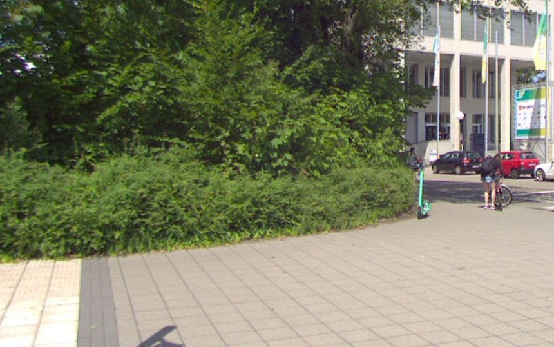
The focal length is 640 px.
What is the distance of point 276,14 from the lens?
1861 cm

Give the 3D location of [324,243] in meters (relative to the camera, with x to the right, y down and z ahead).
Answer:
(0.72, 0.98, 9.43)

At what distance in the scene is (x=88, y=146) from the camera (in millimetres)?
10228

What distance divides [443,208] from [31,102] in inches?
401

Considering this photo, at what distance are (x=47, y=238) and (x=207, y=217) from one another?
82.9 inches

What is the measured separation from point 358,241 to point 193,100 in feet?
11.2

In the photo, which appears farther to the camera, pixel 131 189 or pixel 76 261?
pixel 131 189

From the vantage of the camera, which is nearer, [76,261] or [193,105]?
[76,261]

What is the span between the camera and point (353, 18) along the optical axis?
757 inches

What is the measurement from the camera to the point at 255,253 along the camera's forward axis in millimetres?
8592

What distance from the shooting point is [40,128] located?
1018cm

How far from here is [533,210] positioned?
1595 centimetres

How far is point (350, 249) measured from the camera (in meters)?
8.90

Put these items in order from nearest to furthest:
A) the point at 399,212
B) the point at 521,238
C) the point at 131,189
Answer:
the point at 131,189
the point at 521,238
the point at 399,212

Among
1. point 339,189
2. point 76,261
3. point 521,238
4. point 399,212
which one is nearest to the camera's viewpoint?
point 76,261

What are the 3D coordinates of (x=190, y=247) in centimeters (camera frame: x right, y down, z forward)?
(-116, 98, 910)

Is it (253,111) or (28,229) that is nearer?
(28,229)

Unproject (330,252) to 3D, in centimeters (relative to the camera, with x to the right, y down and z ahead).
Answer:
(74, 102, 864)

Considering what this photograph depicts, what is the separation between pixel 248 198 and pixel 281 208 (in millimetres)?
675

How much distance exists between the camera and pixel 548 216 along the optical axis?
14.4 metres

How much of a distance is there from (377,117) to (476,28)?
4008 cm

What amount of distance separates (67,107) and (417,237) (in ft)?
19.2

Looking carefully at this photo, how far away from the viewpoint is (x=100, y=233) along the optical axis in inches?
345
